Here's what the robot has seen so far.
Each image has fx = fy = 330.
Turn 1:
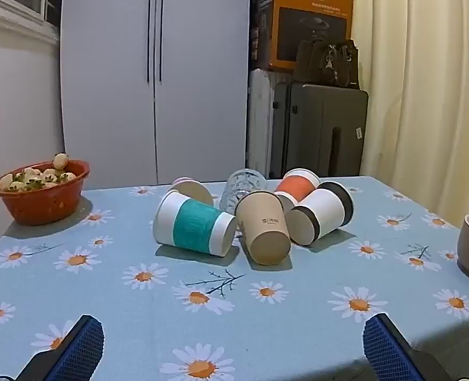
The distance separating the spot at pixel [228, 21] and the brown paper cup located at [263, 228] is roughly 1.551 m.
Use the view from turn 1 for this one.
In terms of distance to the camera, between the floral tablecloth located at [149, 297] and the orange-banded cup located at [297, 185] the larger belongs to the orange-banded cup.
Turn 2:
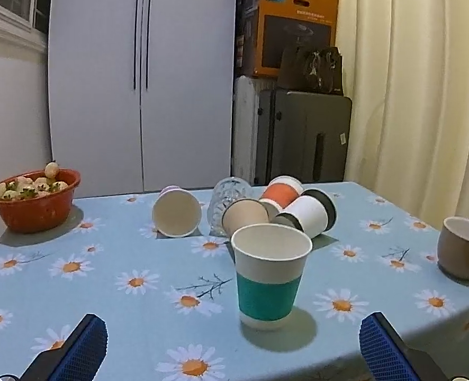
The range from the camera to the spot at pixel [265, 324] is 0.300 m.
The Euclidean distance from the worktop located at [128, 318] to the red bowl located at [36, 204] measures 0.267 m.
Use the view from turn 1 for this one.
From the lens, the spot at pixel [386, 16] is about 1.178 m away.
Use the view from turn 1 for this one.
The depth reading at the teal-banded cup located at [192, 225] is 0.395 m.
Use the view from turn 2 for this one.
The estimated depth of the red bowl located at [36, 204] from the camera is 0.446 m.
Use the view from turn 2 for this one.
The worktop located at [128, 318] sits 0.312 m from the camera.
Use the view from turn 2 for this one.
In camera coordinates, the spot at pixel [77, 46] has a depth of 1.446 m.
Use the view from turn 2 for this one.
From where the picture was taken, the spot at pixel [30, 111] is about 1.298 m away.
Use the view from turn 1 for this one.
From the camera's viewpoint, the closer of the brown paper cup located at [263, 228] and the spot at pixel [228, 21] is the brown paper cup located at [263, 228].
